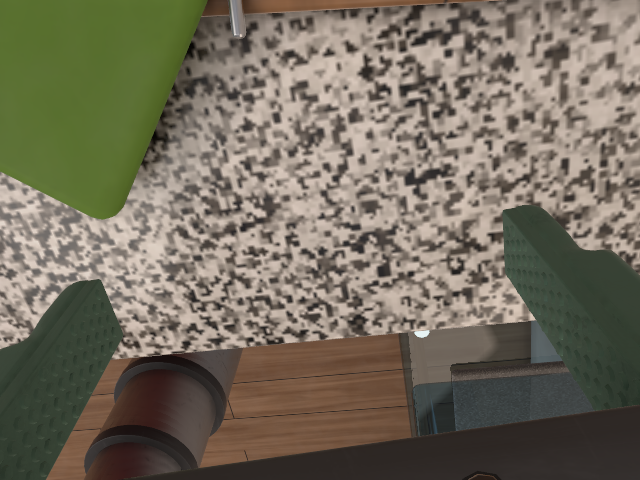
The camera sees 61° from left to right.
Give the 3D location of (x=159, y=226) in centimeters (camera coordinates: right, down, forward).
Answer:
(-10.1, -0.9, 34.3)

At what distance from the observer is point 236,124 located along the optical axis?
12.17 inches

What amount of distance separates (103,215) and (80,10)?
10.5cm

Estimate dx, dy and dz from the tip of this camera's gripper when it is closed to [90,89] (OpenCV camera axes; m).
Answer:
(-0.106, -0.082, 0.110)

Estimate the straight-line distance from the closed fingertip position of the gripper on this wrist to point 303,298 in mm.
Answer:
211

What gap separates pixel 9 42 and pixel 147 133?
7.3 cm

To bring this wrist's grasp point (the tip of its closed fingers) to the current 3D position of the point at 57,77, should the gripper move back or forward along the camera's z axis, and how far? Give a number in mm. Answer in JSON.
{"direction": "forward", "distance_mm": 109}

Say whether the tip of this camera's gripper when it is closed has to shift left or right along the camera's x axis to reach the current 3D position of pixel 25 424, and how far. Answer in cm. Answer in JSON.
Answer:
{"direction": "left", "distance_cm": 5.4}

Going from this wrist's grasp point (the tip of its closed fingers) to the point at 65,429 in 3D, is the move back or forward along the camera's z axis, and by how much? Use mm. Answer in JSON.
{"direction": "back", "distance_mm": 29}

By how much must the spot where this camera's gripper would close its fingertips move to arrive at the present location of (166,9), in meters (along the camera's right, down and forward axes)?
(-0.064, -0.112, 0.090)

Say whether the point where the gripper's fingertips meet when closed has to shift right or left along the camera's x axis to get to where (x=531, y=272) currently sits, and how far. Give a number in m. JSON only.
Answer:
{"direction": "right", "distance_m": 0.054}

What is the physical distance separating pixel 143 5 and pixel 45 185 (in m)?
0.112

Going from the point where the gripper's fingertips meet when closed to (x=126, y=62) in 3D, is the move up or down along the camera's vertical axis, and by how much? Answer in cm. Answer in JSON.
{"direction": "up", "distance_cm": 9.3}

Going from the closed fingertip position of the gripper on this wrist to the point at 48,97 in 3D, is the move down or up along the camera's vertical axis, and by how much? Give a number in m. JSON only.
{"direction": "up", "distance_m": 0.080}

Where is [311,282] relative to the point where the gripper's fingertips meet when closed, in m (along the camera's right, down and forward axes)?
(-0.001, 0.018, 0.203)

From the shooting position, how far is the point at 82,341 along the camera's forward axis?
135 millimetres

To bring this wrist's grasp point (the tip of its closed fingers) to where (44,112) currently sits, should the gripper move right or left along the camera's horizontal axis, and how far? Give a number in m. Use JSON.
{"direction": "left", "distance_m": 0.132}

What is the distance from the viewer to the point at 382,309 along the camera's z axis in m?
0.361

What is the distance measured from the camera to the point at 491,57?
283 mm

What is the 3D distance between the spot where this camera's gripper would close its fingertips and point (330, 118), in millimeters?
171
